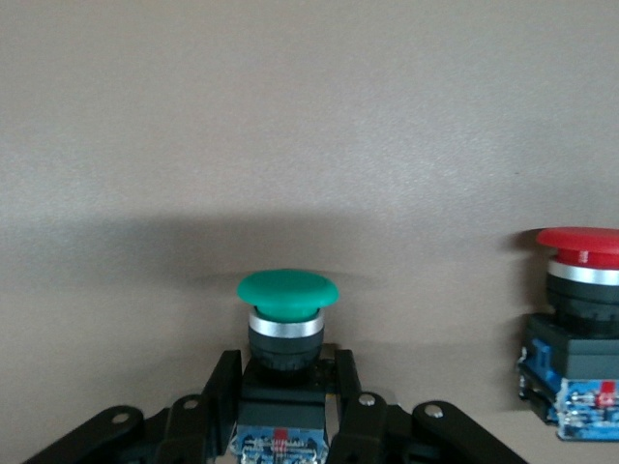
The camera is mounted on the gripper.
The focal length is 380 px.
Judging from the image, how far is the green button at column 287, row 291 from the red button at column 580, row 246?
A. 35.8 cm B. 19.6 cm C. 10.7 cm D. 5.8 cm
C
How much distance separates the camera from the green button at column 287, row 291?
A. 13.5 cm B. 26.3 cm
A
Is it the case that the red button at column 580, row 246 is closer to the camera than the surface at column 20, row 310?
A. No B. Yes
B
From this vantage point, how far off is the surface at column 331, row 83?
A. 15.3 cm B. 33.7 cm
A
